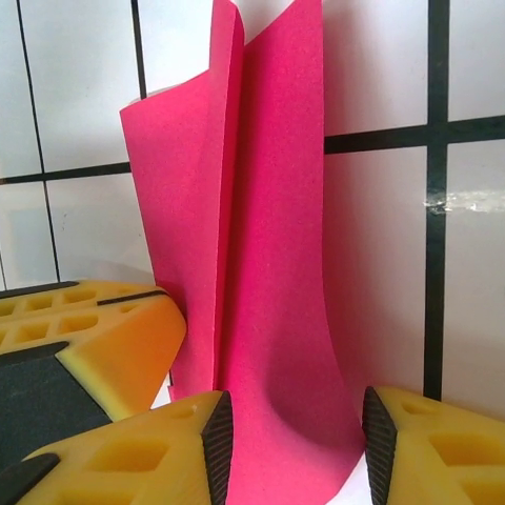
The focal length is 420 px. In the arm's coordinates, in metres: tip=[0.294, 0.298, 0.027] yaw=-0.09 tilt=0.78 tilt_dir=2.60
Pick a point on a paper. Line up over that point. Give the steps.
Paper: pixel (297, 442)
Going straight down, the gripper lands at: (325, 393)
Gap right in the picture ≈ -0.010 m
Gap up in the picture ≈ -0.017 m
Picture right, in the arm's axes = (cos(yaw), sin(yaw)) = (cos(-0.09), sin(-0.09)) = (0.996, -0.090)
Picture up, in the arm's axes = (-sin(yaw), cos(yaw)) = (0.090, 0.996)
Move = gap right × picture right + gap up × picture up = -0.010 × (0.996, -0.090) + (-0.017) × (0.090, 0.996) = (-0.011, -0.016) m
New position = tip + move = (0.294, 0.298) + (-0.011, -0.016) = (0.283, 0.282) m
Distance to move = √((-0.011)² + (-0.016)²) = 0.019 m
Lined up before the move (within 0.02 m)? 0.019 < 0.02, so yes
